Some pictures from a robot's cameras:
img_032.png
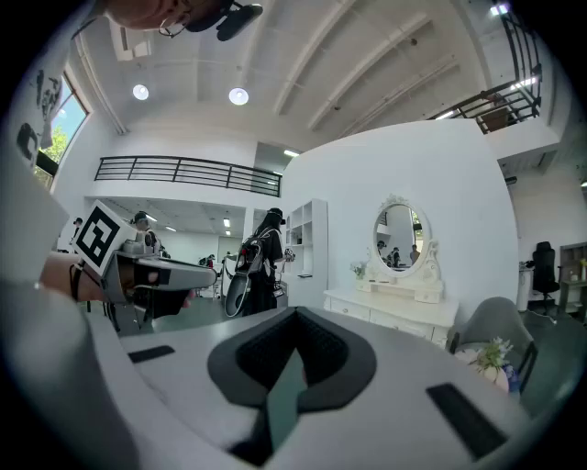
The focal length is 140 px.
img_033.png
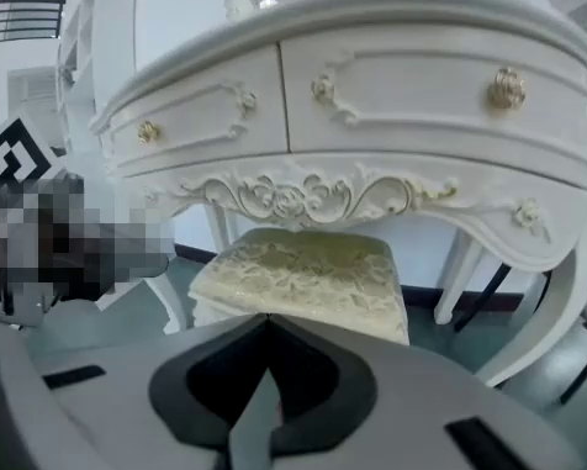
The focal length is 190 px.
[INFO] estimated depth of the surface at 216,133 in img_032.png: 3.6 m.
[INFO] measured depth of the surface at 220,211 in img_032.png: 3.7 m.
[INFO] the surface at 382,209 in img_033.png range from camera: 0.2 m.
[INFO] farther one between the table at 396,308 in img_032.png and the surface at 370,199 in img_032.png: The surface at 370,199 in img_032.png.
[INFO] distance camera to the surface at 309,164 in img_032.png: 2.7 m.
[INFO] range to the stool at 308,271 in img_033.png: 0.3 m.
